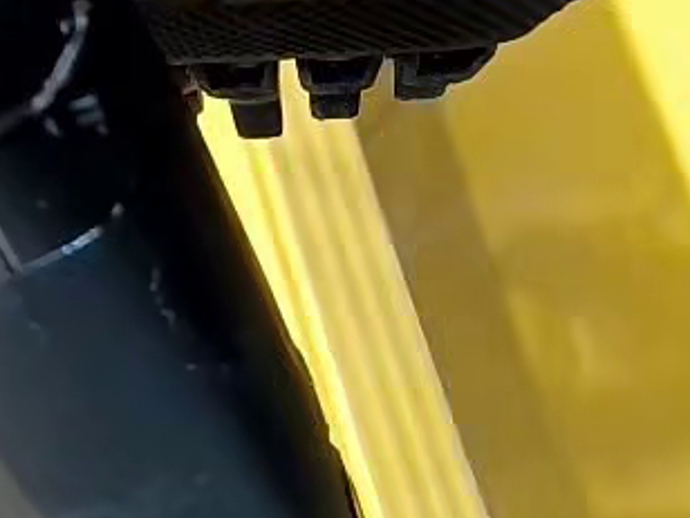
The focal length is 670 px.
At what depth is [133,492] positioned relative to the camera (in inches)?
2.69

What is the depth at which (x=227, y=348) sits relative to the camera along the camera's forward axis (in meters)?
0.07

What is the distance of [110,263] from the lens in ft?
0.19

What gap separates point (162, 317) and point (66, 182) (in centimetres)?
1.6

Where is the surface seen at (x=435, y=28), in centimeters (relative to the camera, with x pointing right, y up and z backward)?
(1.0, 2.6, -7.8)

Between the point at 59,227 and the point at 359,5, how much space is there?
3.9 centimetres

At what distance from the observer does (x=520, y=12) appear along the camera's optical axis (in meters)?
0.08

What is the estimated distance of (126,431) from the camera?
65 millimetres

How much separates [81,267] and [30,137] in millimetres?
12

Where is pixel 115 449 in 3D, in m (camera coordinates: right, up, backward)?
(-0.024, -0.019, -0.066)

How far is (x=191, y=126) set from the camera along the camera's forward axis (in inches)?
2.61

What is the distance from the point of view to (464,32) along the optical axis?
0.264ft

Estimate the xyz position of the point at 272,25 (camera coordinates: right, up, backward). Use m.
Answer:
(-0.008, 0.026, -0.076)

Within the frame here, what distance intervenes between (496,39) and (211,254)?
0.143 ft

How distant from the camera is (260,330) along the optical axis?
73 millimetres

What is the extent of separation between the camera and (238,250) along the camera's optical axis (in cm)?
7.1
